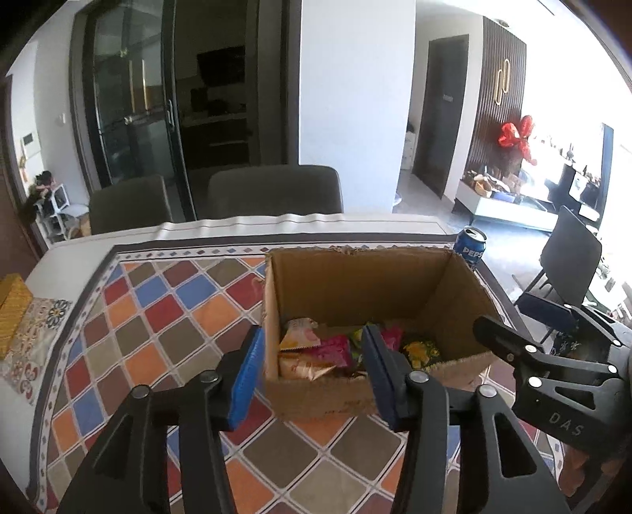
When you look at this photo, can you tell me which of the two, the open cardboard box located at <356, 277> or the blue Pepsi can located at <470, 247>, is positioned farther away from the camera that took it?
I'd go with the blue Pepsi can.
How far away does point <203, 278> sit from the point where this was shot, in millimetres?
437 millimetres from the camera.
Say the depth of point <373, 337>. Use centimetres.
Depth: 10.6 centimetres.
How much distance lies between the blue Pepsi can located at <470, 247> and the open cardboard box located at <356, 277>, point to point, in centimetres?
That's roughly 26.1 centimetres.
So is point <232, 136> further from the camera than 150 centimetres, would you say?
yes
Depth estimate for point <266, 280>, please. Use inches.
I'd say 8.7 inches.
